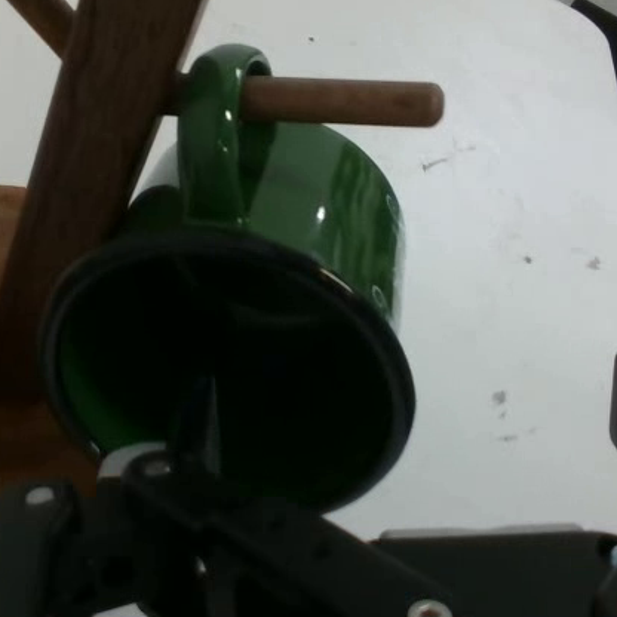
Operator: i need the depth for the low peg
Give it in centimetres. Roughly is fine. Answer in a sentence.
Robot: I'd estimate 19 cm.
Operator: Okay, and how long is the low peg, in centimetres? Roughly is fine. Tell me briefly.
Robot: Around 4 cm long.
